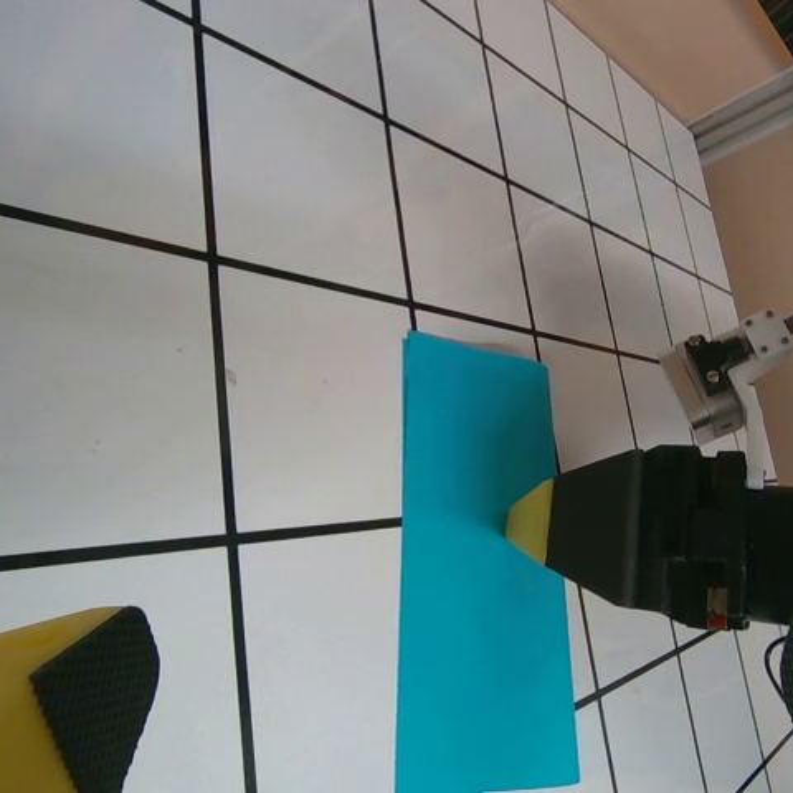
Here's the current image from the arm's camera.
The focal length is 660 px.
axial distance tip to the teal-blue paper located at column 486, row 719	11.9 cm
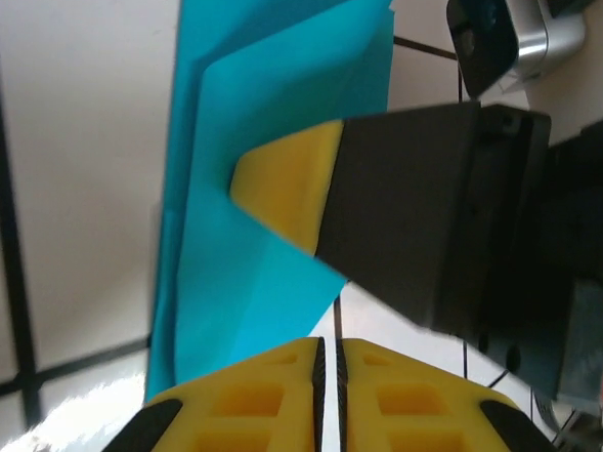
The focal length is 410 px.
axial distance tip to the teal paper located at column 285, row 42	7.2 cm
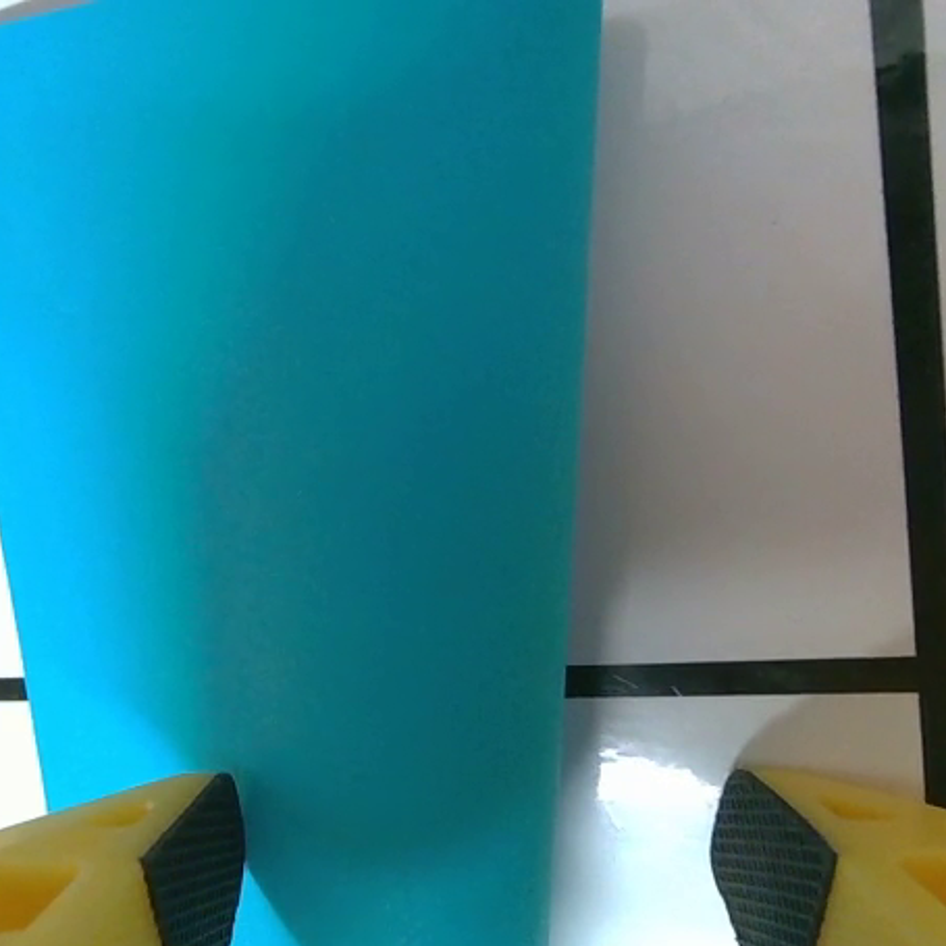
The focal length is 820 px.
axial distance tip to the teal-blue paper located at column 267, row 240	1.8 cm
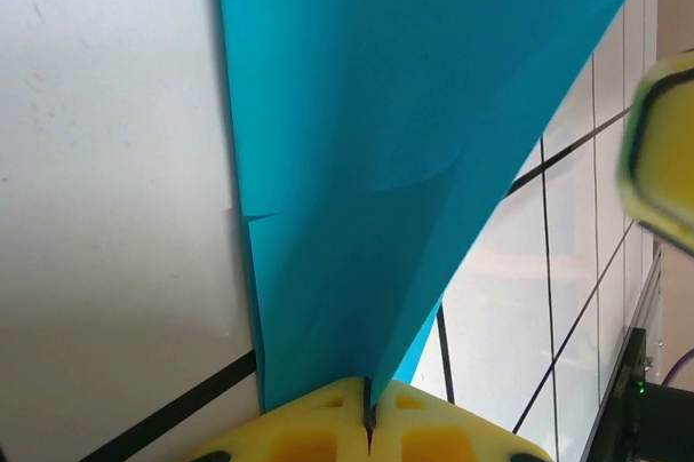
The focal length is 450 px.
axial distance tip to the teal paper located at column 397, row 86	1.5 cm
